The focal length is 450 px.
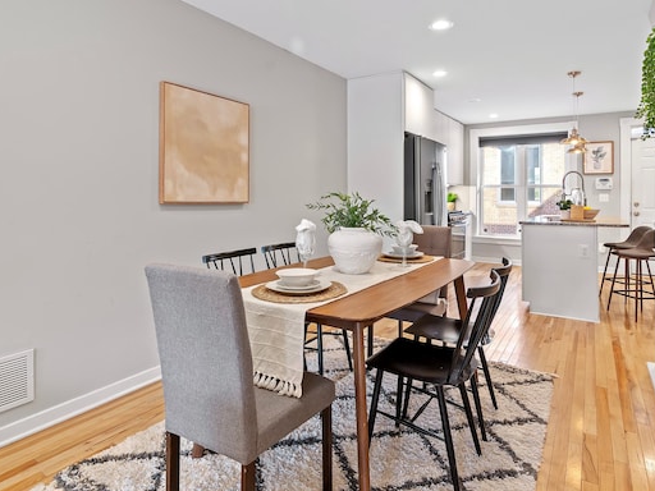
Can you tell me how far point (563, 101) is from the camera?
6023 millimetres

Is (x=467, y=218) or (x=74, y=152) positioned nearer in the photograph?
(x=74, y=152)

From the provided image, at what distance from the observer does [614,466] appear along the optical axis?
76.3 inches

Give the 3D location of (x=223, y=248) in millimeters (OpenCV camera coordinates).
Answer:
(-779, 24, 3315)

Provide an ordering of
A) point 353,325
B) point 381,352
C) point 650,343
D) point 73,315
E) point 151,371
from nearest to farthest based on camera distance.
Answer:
point 353,325 → point 381,352 → point 73,315 → point 151,371 → point 650,343

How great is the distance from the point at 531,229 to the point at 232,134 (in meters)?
3.08

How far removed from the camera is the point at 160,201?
2823mm

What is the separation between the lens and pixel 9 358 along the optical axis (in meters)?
2.11

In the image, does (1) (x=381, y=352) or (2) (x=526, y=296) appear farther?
(2) (x=526, y=296)

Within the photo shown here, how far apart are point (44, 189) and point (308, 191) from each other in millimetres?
2371

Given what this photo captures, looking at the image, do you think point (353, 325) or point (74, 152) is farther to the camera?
point (74, 152)

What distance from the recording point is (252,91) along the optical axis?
139 inches

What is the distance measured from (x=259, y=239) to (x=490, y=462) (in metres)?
2.36

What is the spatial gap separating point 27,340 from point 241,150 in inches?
73.3

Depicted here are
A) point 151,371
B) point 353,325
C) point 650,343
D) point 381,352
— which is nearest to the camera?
point 353,325

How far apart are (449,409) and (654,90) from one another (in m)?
1.73

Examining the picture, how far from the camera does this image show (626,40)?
3.77 metres

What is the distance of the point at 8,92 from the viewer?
2087mm

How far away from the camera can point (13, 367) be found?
2.13m

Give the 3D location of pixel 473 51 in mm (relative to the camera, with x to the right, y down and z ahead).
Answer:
(1297, -1719, 4007)

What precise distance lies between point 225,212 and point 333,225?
1.25 metres

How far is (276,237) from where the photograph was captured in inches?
152

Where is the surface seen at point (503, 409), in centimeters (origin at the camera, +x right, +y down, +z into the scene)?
(96, 90, 244)
